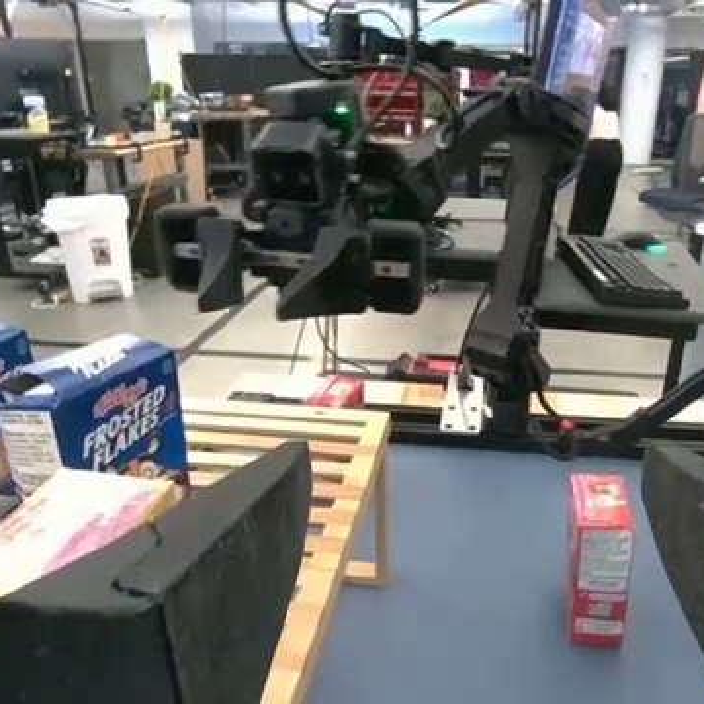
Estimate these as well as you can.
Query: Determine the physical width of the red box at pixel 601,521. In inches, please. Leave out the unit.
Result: 1.7
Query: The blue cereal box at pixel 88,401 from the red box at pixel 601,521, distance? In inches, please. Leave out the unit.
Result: 13.8
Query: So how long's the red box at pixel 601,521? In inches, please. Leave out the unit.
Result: 5.3
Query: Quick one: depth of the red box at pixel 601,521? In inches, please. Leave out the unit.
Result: 18.2
